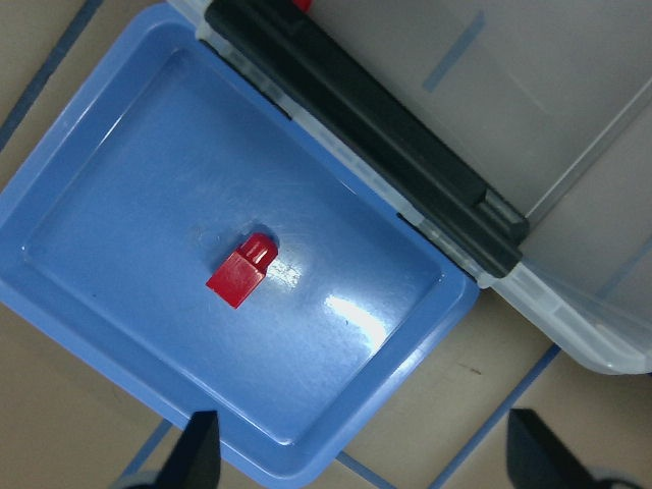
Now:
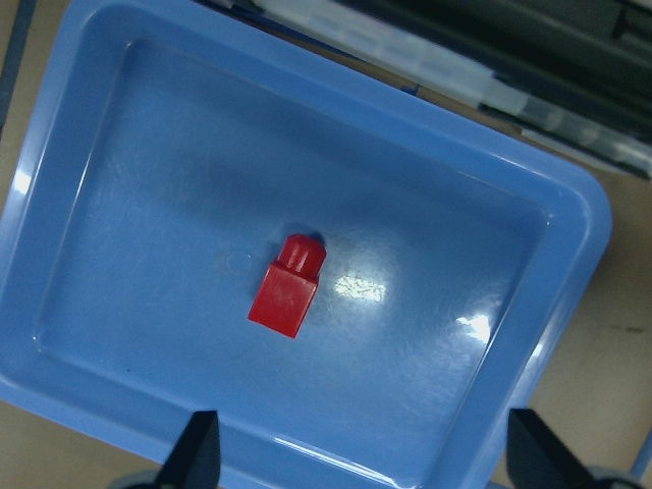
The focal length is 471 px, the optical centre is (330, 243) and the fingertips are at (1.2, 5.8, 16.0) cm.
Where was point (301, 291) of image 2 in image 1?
[252, 276]
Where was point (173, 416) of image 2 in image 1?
[120, 340]
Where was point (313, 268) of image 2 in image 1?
[265, 262]
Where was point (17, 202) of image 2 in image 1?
[58, 132]
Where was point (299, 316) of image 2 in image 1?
[244, 294]
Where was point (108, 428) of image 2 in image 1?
[67, 335]
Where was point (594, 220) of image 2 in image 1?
[467, 288]
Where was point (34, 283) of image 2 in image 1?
[40, 205]
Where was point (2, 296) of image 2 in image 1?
[13, 210]
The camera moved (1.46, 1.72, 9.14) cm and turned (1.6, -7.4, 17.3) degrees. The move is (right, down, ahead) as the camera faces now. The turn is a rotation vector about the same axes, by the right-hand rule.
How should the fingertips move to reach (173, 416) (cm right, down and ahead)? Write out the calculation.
Match in image 1: (120, 340)
Lens distortion: small
Without the rotation = (120, 340) rotated by (-1.6, 7.4, -17.3) degrees = (225, 396)
Parallax in x = 225 - 173 = 52 px
Pixels from centre = 225 - 330 = -105 px
Depth = (focal length · move right - pixels from centre · move ahead) / parallax = (471 · 1.46 - (-105) · 9.14) / 52 = (687.66 - (-959.7)) / 52 = 1647.36 / 52 = 31.7 cm
Right of the camera = (x - centre x) · depth / focal length = (173 - 330) · 31.7 / 471 = -10.6 cm
Down from the camera = (y - centre y) · depth / focal length = (416 - 243) · 31.7 / 471 = 11.6 cm
From the fingertips = (right, down, depth) - fingertips = (-10.6, 11.6, 31.7) - (1.2, 5.8, 16.0) = (-11.8, 5.8, 15.7) cm
Between the fingers? no
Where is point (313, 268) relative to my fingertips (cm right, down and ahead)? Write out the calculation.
Match in image 1: (265, 262)
Lens distortion: small
Without the rotation = (265, 262) rotated by (-1.6, 7.4, -17.3) degrees = (336, 284)
Parallax in x = 336 - 313 = 23 px
Pixels from centre = 336 - 330 = 6 px
Depth = (focal length · move right - pixels from centre · move ahead) / parallax = (471 · 1.46 - 6 · 9.14) / 23 = (687.66 - 54.84) / 23 = 632.82 / 23 = 27.5 cm
Right of the camera = (x - centre x) · depth / focal length = (313 - 330) · 27.5 / 471 = -1.0 cm
Down from the camera = (y - centre y) · depth / focal length = (268 - 243) · 27.5 / 471 = 1.5 cm
From the fingertips = (right, down, depth) - fingertips = (-1.0, 1.5, 27.5) - (1.2, 5.8, 16.0) = (-2.2, -4.3, 11.5) cm
Between the fingers? no
